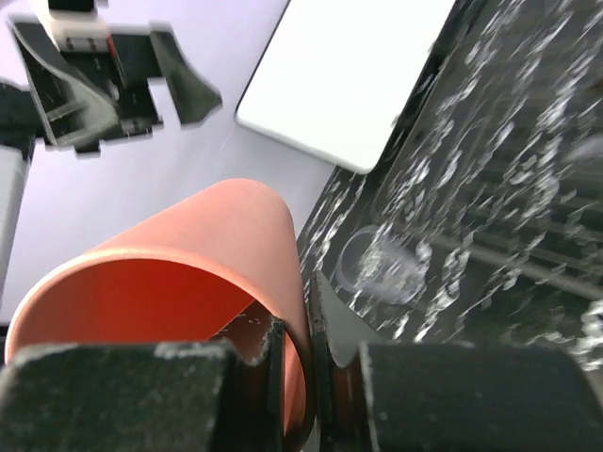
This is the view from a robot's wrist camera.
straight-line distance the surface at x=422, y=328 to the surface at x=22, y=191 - 47 centimetres
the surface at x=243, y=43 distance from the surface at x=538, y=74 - 50 centimetres
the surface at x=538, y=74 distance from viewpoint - 48 centimetres
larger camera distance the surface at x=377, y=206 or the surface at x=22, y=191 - the surface at x=377, y=206
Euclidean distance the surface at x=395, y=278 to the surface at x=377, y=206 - 15 centimetres
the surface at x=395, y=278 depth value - 53 centimetres
